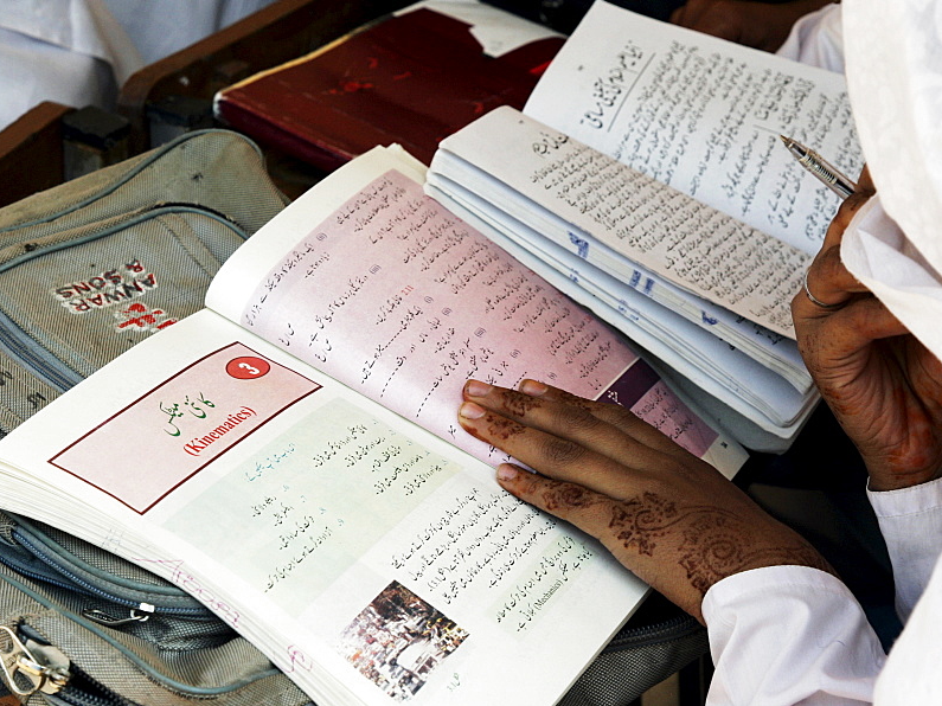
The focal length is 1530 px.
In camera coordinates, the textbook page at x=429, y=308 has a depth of 63.4 centimeters.
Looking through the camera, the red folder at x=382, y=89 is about 85.0 centimeters away.
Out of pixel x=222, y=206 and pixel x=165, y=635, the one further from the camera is pixel x=222, y=206.
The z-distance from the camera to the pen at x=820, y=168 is 62.3 centimeters.
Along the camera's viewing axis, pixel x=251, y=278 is 62.7 centimeters out.
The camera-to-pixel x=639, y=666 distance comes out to 57.2 centimeters.
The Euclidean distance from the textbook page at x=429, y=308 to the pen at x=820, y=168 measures 16.9 centimeters.
